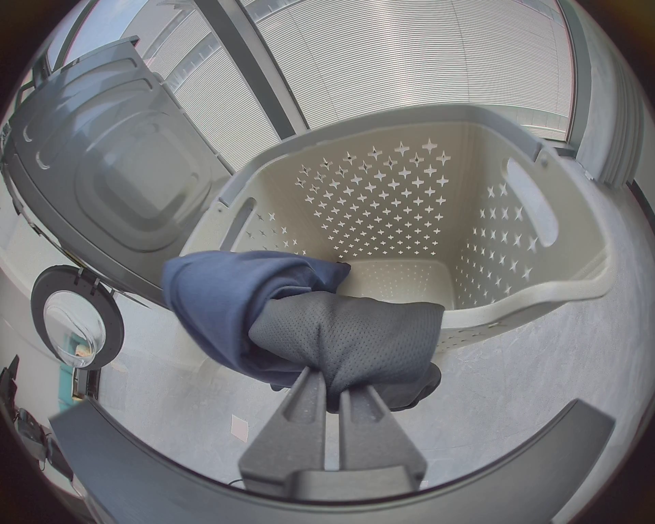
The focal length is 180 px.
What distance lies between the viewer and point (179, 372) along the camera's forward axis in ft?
1.721

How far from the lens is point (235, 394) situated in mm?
409

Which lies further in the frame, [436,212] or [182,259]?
[436,212]

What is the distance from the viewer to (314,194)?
0.325 meters

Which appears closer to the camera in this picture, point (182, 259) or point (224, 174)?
point (182, 259)

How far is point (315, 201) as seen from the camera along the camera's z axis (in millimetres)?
338

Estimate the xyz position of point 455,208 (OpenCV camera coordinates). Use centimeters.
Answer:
(22.0, -9.2, 25.7)

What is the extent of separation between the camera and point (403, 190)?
0.274 meters

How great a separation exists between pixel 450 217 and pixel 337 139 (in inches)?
9.35

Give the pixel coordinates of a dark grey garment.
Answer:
[355,337]

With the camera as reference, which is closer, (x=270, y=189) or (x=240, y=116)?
(x=270, y=189)

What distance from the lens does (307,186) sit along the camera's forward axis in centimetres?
31.1

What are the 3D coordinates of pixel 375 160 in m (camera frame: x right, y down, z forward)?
(0.074, -0.155, 0.243)

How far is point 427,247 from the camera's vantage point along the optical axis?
37.8 centimetres

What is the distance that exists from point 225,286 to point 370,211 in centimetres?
29.4

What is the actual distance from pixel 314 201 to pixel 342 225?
3.39 inches

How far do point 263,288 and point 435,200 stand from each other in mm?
303

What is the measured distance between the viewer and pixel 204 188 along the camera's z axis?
35.5 cm
